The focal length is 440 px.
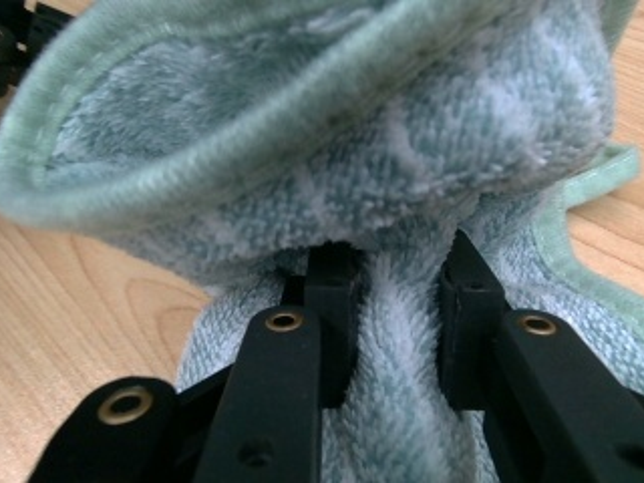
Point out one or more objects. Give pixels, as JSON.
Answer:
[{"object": "bunched pale green towel cloth", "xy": [327, 121]}]

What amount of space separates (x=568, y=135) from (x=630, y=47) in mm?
152

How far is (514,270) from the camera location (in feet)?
0.352

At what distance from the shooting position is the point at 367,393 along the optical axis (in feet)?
0.263

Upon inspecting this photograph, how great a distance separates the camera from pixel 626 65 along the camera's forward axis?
6.53 inches

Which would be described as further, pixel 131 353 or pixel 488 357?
pixel 131 353

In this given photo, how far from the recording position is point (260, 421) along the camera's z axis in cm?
5.2

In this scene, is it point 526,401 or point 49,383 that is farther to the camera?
point 49,383

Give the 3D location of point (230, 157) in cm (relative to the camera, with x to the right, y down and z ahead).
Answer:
(-1.4, -1.3, 6.9)

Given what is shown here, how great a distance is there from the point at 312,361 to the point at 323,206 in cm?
2.5

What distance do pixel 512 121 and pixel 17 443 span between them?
129 millimetres

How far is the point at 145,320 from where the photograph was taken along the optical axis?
0.404 ft

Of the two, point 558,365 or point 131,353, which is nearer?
point 558,365

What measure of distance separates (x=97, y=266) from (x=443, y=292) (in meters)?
0.104

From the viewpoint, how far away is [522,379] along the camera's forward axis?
6.1 cm

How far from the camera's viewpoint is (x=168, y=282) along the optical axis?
0.424 feet

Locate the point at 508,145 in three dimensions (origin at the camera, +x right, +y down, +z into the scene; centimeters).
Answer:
(2.8, -1.5, 6.5)

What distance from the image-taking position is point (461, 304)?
2.94 inches
